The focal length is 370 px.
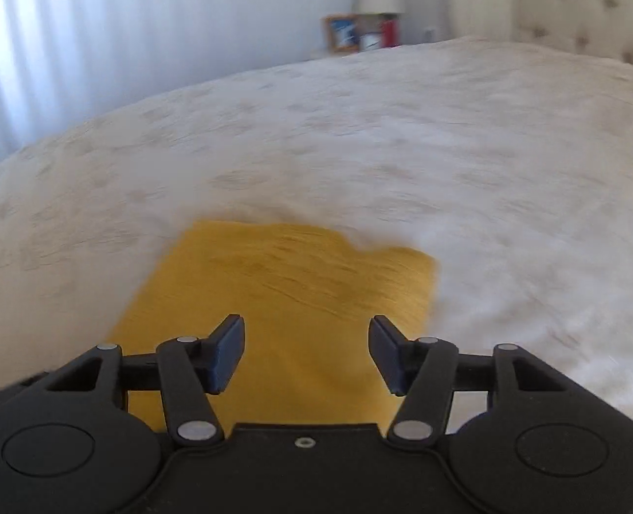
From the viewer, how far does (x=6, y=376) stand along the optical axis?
0.641ft

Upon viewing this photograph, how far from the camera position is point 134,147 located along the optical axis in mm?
487

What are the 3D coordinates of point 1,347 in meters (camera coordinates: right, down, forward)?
(-0.265, 0.082, 0.215)

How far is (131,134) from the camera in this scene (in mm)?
515

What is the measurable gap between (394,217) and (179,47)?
45.88 inches

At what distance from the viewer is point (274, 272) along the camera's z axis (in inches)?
10.06

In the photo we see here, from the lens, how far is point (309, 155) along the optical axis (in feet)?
1.37

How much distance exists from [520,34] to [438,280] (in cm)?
107.0

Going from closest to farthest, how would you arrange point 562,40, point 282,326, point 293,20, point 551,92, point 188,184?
point 282,326, point 188,184, point 551,92, point 562,40, point 293,20

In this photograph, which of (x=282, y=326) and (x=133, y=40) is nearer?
(x=282, y=326)

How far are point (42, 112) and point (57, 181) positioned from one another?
2.657 feet

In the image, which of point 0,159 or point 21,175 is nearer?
point 21,175

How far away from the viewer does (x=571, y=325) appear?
0.21 metres

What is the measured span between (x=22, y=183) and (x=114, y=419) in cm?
57.5

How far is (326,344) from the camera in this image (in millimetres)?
205

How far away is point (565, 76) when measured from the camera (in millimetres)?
589

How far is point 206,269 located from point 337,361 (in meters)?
0.13

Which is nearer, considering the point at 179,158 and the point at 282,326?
the point at 282,326

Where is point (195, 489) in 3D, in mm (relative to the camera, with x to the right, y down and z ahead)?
(-17, 34, 43)

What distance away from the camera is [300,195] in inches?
13.68

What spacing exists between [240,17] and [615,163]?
4.171 feet

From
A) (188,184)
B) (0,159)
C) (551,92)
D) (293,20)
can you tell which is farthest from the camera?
(293,20)

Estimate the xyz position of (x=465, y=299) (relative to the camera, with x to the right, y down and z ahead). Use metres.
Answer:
(0.105, 0.031, 0.243)
